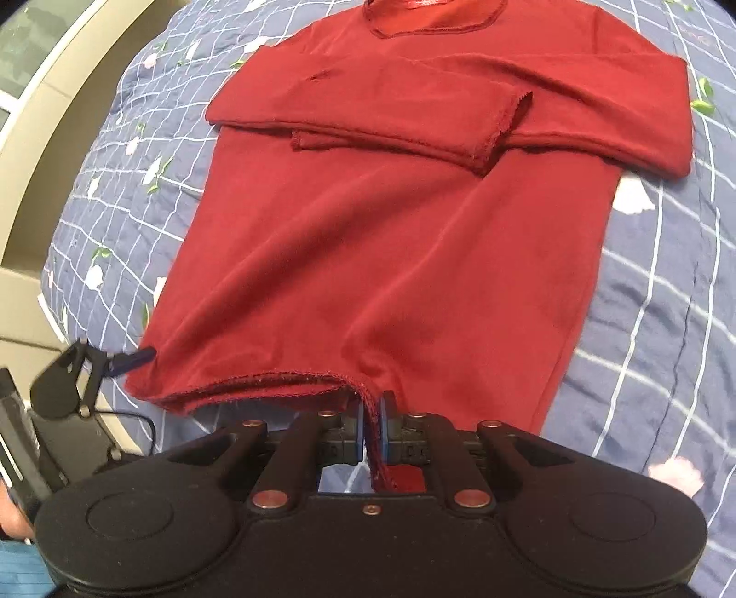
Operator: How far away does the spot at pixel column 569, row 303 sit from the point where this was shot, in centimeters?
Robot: 17.6 cm
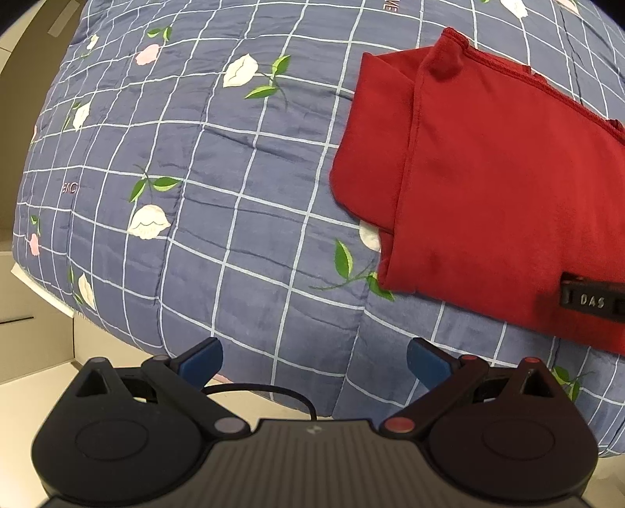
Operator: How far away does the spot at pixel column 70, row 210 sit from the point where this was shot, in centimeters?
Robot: 31.3 cm
